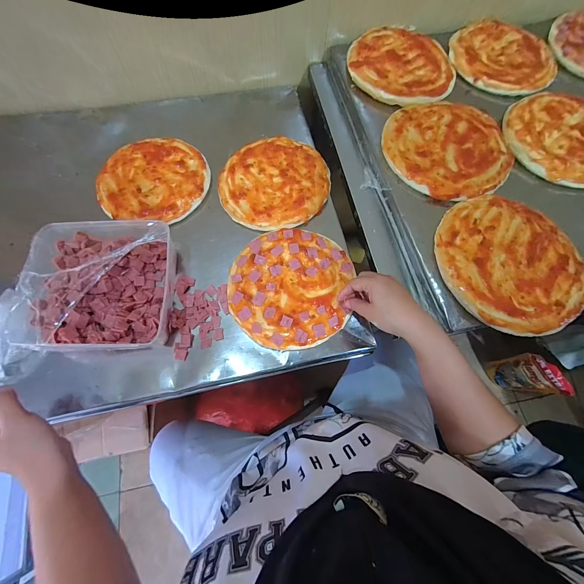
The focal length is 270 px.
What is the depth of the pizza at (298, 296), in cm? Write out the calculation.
Edges: (229, 275), (355, 275)
True size ~ 20.0 cm
Apparent size = 355 - 229 = 126 px
Depth = focal length * true size / apparent size = 270 * 20.0 / 126 = 42.9 cm
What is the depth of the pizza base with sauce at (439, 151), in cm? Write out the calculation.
Edges: (382, 154), (512, 154)
True size ~ 20.8 cm
Apparent size = 512 - 382 = 130 px
Depth = focal length * true size / apparent size = 270 * 20.8 / 130 = 43.2 cm
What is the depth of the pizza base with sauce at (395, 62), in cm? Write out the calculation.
Edges: (346, 66), (453, 66)
True size ~ 19.6 cm
Apparent size = 453 - 346 = 107 px
Depth = focal length * true size / apparent size = 270 * 19.6 / 107 = 49.5 cm
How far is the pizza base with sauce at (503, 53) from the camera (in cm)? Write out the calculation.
Edges: (448, 43), (557, 75)
True size ~ 21.6 cm
Apparent size = sqrt((557 - 448)**2 + (75 - 43)**2) = 114 px
Depth = focal length * true size / apparent size = 270 * 21.6 / 114 = 51.2 cm
